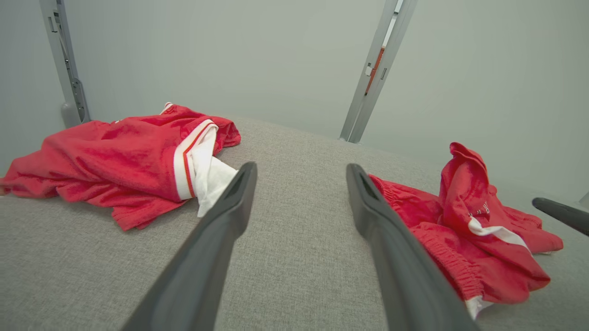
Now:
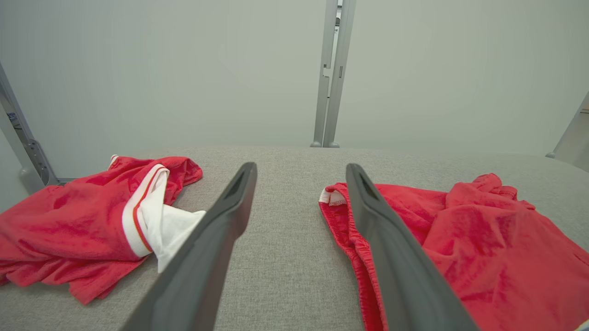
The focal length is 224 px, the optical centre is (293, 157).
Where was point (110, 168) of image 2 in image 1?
[163, 113]
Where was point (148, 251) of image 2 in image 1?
[190, 195]
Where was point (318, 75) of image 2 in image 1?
[360, 72]
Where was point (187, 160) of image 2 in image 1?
[231, 123]
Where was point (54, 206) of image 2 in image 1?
[103, 137]
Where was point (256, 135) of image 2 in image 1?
[285, 119]
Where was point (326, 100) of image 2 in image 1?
[362, 98]
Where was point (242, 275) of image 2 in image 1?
[271, 238]
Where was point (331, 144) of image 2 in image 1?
[358, 141]
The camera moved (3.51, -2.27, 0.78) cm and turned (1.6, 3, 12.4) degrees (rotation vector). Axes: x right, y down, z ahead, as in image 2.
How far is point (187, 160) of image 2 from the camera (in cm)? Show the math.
Same point in image 1: (231, 123)
Lens distortion: small
Without the rotation = (231, 123) rotated by (-1.6, -3, -12.4) degrees = (213, 144)
Disparity in x = 213 - 187 = 26 px
Pixels from centre = 213 - 293 = -80 px
Depth = (focal length × move right - pixels from centre × move ahead) / disparity = (224 × 3.51 - (-80) × 0.78) / 26 = (786.24 - (-62.4)) / 26 = 848.64 / 26 = 32.6 cm
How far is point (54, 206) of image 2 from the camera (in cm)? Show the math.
Same point in image 1: (103, 137)
Lens distortion: too large to triangulate
Depth ≈ 25.7 cm
